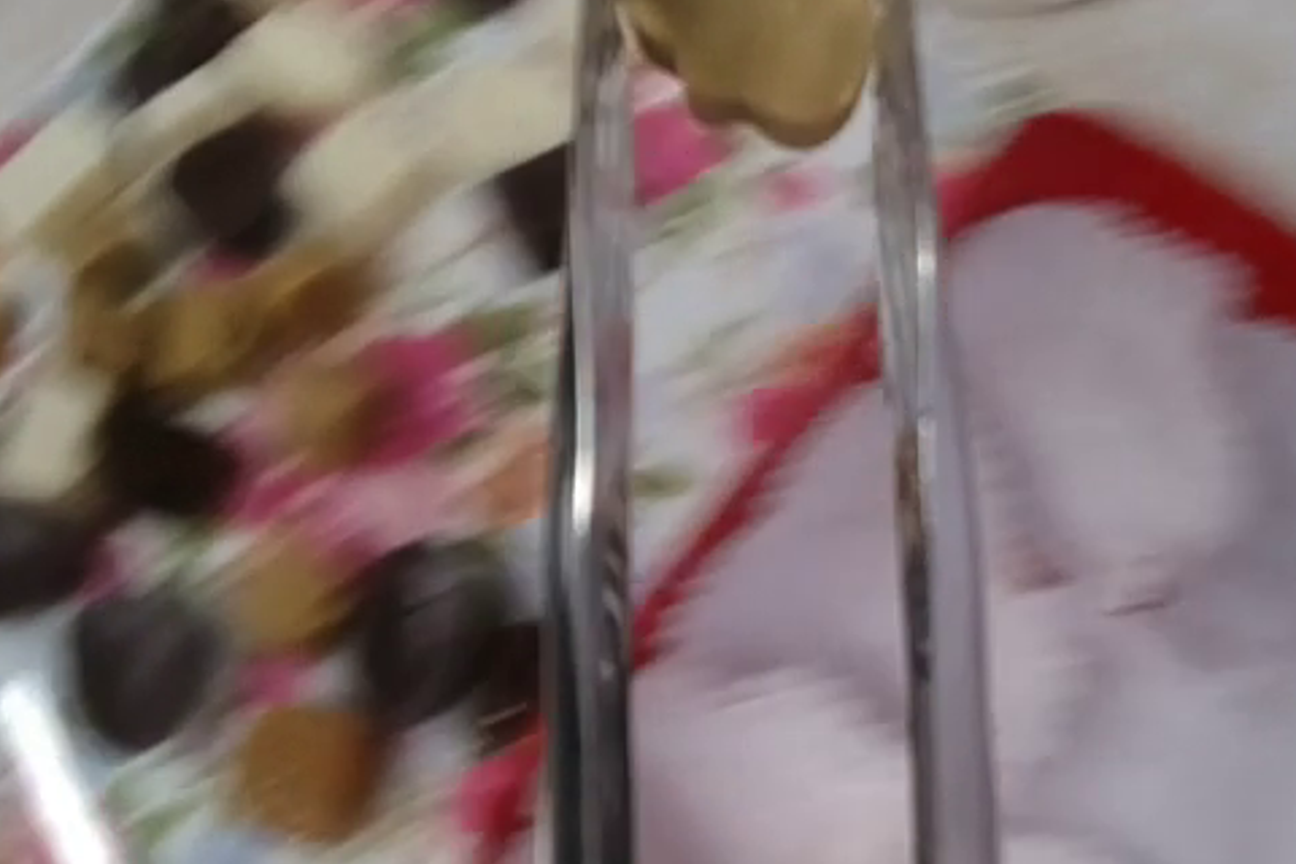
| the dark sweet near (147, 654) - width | 3.0 centimeters |
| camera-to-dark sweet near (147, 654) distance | 25.6 centimeters |
